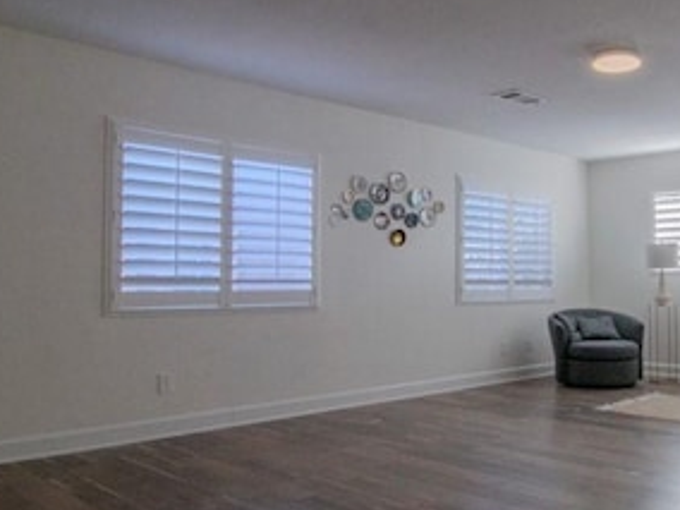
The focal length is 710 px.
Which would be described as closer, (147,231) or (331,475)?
(331,475)

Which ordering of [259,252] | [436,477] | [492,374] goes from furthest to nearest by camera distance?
[492,374] → [259,252] → [436,477]

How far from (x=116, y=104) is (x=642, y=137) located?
4.70 meters

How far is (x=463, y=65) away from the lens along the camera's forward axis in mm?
4773

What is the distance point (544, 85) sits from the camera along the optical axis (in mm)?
5096

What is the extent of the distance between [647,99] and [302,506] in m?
4.02

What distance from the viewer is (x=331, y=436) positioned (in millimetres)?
4867

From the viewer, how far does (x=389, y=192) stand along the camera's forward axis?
6349 mm

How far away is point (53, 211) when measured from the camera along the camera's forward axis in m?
4.83

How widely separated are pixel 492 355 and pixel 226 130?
3.43 m

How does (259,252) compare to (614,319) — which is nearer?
(259,252)

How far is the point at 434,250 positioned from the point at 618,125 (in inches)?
82.2

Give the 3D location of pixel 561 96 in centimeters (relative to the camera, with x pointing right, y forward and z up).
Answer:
(176, 539, 126)

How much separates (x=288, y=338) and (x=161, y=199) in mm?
1401

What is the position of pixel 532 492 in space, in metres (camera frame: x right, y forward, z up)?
(0.96, 3.37, -1.19)

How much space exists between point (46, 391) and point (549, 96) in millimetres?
4018

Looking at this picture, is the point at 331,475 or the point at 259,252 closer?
the point at 331,475

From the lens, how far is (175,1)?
4.06m

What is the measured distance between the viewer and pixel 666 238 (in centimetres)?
728

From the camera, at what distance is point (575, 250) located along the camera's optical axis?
317 inches

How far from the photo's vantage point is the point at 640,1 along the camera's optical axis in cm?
347

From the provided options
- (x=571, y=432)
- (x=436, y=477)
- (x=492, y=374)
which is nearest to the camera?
(x=436, y=477)

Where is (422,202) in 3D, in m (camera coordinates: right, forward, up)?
(0.79, 6.55, 0.48)
